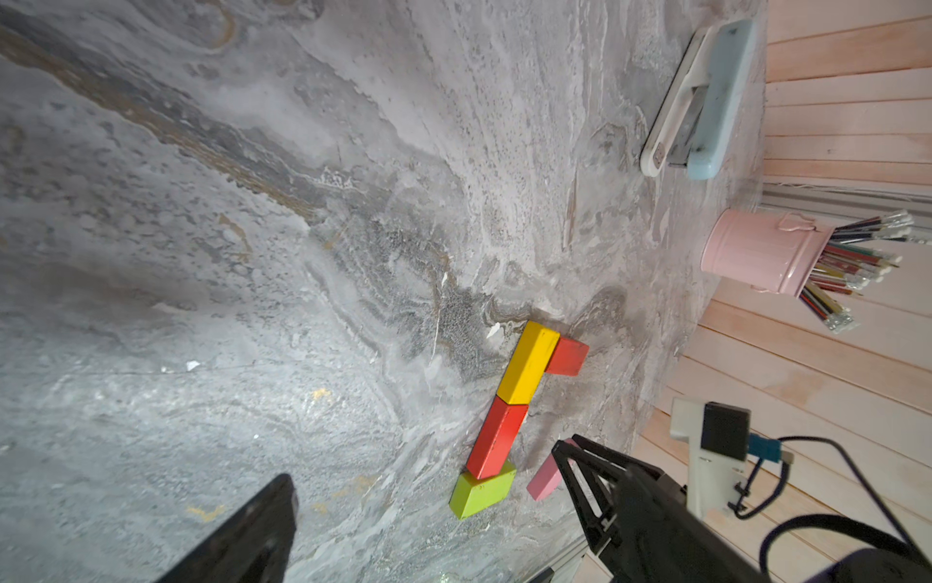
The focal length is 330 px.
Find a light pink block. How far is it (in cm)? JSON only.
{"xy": [548, 478], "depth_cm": 30.5}
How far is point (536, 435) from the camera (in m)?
0.326
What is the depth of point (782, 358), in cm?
58.8
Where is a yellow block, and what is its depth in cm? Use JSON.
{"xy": [519, 383], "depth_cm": 24.0}
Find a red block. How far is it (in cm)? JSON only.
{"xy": [506, 416], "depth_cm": 24.4}
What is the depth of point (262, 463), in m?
0.145
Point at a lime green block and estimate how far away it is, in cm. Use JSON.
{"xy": [477, 494], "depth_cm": 25.6}
